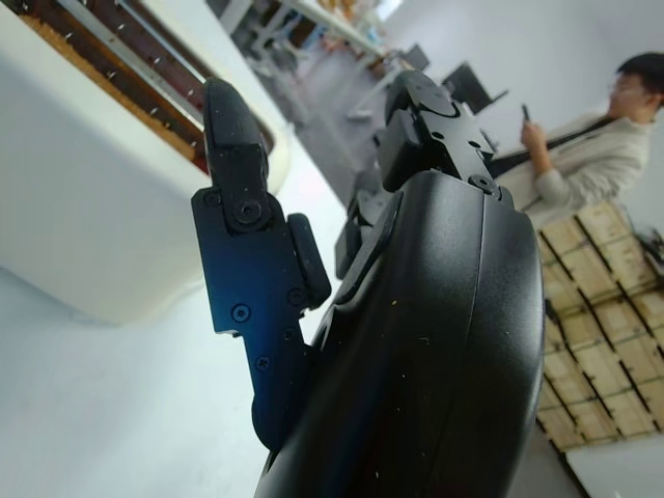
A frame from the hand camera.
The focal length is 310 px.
[request] Where along the depth axis is point (174,263), counting from the camera? Use a full sentence.
[reply] From the viewpoint of this photo, point (174,263) is 18 centimetres away.
[request] Where along the depth axis is point (159,81), counting from the camera? Use a full sentence.
[reply] From the viewpoint of this photo, point (159,81) is 17 centimetres away.
[request] Where along the depth axis is point (585,277), counting from the camera? Use a full sentence.
[reply] From the viewpoint of this photo, point (585,277) is 266 centimetres away.
[request] Where along the depth axis is point (560,255), counting from the camera? Use a full sentence.
[reply] From the viewpoint of this photo, point (560,255) is 272 centimetres away.
